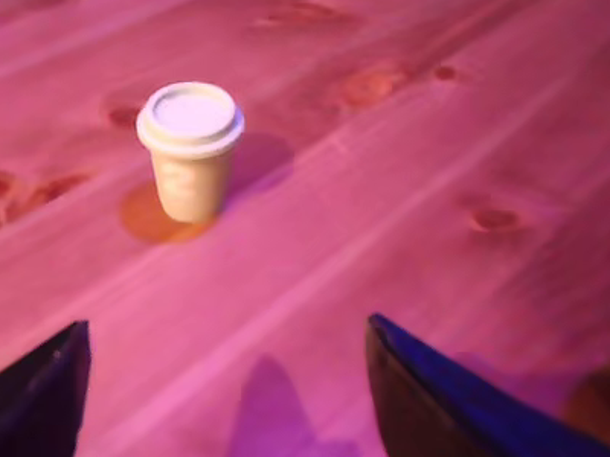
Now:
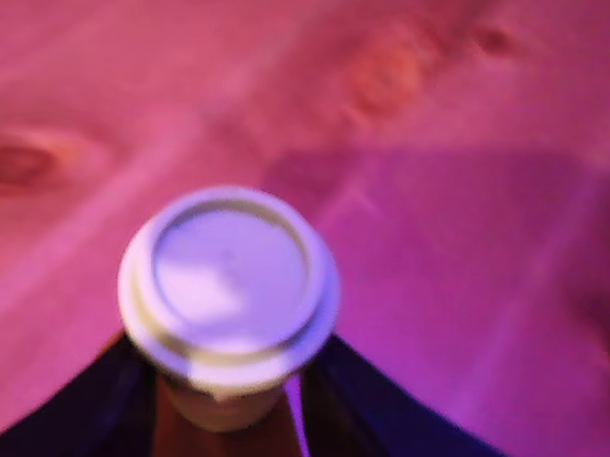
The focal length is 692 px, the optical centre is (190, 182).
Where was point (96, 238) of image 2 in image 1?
hidden
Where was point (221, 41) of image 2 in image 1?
[266, 66]
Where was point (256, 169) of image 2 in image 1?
[276, 126]
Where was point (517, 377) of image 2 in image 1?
[411, 224]
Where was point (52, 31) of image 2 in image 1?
[164, 58]
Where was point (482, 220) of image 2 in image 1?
[411, 156]
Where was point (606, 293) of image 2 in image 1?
[481, 193]
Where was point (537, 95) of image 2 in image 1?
[467, 100]
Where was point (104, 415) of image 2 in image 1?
on the gripper
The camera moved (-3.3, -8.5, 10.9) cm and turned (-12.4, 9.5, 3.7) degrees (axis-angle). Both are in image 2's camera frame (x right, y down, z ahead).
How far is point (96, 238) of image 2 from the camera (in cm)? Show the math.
Same point in image 1: hidden, so can't triangulate
Depth ≈ 16.1 cm
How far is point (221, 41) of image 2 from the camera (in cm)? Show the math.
Same point in image 1: (266, 66)
Lens distortion: small
Corrected for the turn = (266, 66) rotated by (12.4, -9.5, -3.7) degrees = (139, -97)
Parallax in y = -97 − 41 = -138 px
Pixels from centre = -97 − 182 = -279 px
Depth = (focal length × move down − pixels from centre × move ahead) ÷ parallax = (692 × (-8.5) − (-279) × 10.9) ÷ (-138) = (-5882 − (-3041.1)) ÷ (-138) = -2840.9 ÷ (-138) = 20.6 cm
